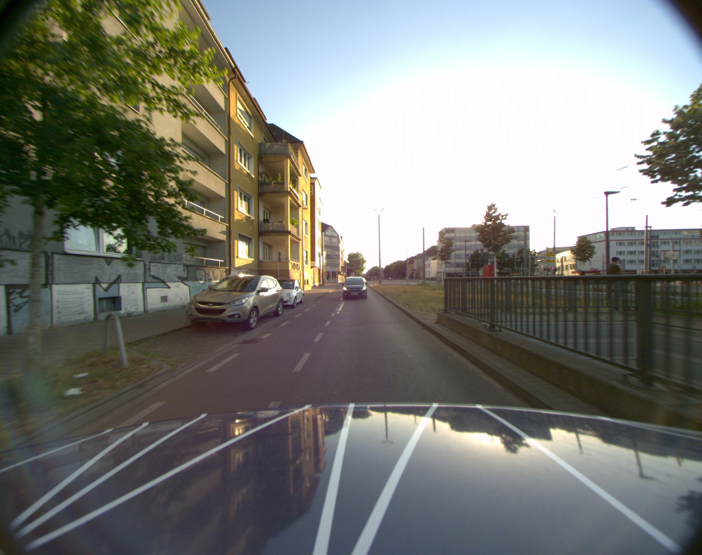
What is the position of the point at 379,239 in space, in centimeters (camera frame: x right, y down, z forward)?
(516, -770, 4732)

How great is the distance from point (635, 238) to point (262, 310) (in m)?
114

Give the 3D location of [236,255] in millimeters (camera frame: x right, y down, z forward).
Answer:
(-7994, -1676, 16944)

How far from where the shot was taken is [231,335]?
287 inches

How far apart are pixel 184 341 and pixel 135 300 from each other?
462 centimetres

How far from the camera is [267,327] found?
27.7ft

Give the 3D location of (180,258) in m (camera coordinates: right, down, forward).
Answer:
(-3.14, -0.40, 4.52)

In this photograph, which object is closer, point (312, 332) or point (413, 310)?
point (312, 332)

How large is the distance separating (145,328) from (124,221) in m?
5.70

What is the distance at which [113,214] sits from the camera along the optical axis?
11.8 feet

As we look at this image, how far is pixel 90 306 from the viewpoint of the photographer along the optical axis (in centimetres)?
765

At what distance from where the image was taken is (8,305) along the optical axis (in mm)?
5889

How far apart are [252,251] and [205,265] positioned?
15.2 feet

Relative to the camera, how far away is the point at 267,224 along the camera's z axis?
2118 centimetres

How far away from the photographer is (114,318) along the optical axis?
841cm

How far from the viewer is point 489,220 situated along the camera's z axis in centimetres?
1636

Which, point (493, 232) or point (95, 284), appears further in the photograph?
point (493, 232)

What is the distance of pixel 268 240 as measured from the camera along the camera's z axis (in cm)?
2298

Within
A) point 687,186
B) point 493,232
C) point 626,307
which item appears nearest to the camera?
point 626,307

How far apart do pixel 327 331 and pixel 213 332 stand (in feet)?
11.3

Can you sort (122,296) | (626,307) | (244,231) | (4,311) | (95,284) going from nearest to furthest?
(626,307) < (4,311) < (95,284) < (122,296) < (244,231)

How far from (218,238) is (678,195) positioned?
61.5 feet

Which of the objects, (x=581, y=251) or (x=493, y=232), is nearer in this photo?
(x=493, y=232)
